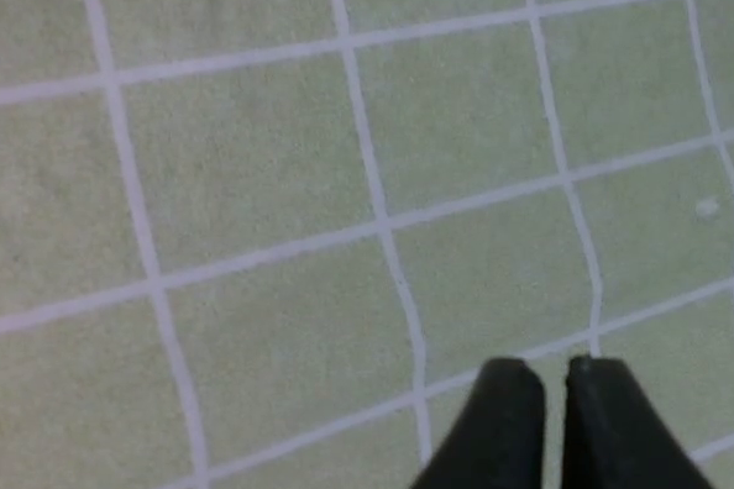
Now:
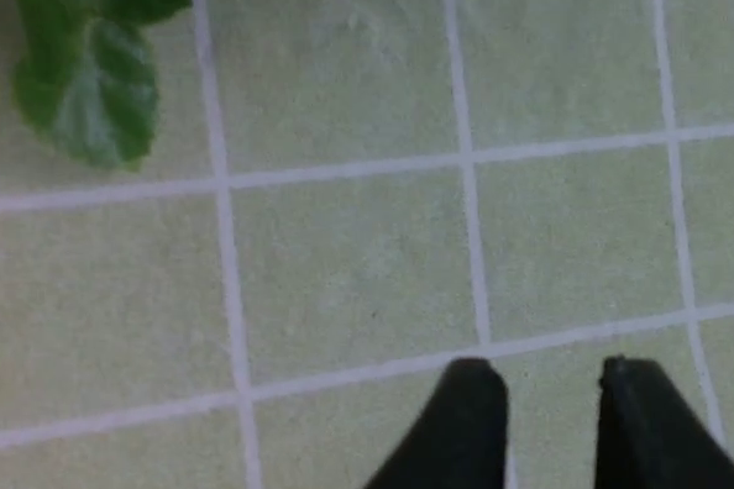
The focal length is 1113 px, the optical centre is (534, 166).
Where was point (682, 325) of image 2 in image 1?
[375, 236]
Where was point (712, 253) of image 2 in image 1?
[400, 160]
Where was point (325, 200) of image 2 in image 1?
out of view
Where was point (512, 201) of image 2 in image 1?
[169, 123]
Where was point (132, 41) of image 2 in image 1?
out of view
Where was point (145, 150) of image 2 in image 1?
out of view
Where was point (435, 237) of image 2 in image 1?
[82, 168]
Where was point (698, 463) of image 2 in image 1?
on the gripper
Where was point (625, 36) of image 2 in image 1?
out of view
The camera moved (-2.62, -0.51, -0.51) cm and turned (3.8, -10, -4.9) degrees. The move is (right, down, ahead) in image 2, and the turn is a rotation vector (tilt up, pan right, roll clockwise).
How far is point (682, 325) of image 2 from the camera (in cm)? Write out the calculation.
Match in image 1: (375, 236)
Lens distortion: small
Without the rotation = (375, 236) rotated by (-3.8, 10, 4.9) degrees = (561, 304)
Parallax in x = 561 − 682 = -121 px
Pixels from centre = 561 − 534 = 27 px
Depth = (focal length × move right − pixels from centre × move ahead) / parallax = (1113 × (-2.62) − 27 × (-0.51)) / (-121) = (-2916.06 − (-13.77)) / (-121) = -2902.29 / (-121) = 24.0 cm
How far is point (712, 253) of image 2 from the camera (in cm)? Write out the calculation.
Match in image 1: (400, 160)
Lens distortion: small
Without the rotation = (400, 160) rotated by (-3.8, 10, 4.9) degrees = (593, 231)
Parallax in x = 593 − 712 = -119 px
Pixels from centre = 593 − 534 = 59 px
Depth = (focal length × move right − pixels from centre × move ahead) / parallax = (1113 × (-2.62) − 59 × (-0.51)) / (-119) = (-2916.06 − (-30.09)) / (-119) = -2885.97 / (-119) = 24.3 cm
